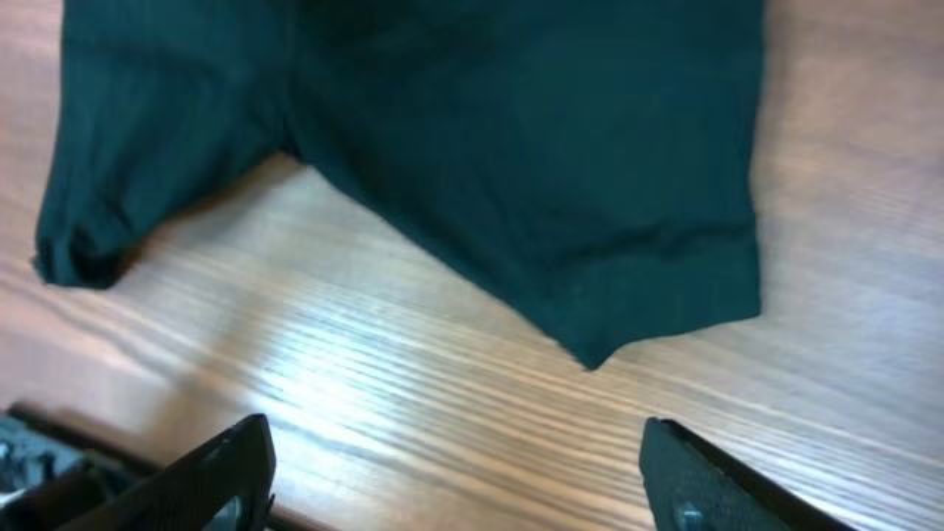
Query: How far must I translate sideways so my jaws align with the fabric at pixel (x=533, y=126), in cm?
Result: right 4.1
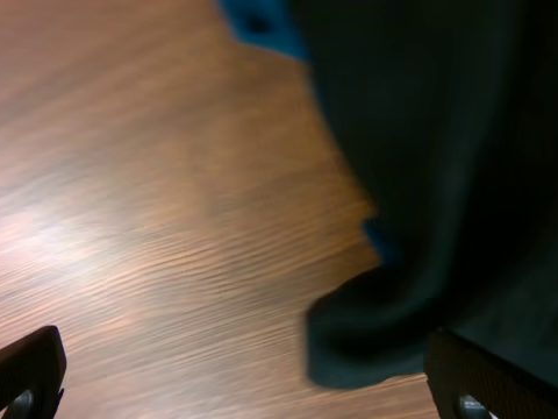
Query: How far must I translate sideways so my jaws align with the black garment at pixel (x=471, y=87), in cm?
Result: right 11.3
